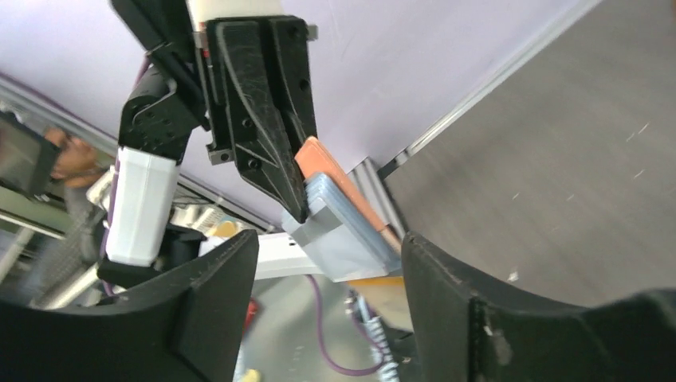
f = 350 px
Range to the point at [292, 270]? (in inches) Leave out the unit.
19.0

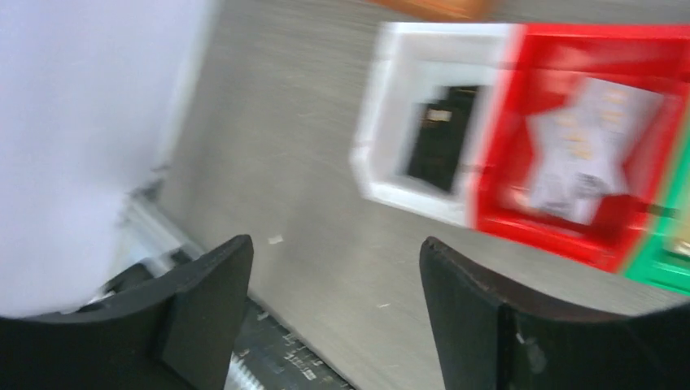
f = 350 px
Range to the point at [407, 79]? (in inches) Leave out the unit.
15.0

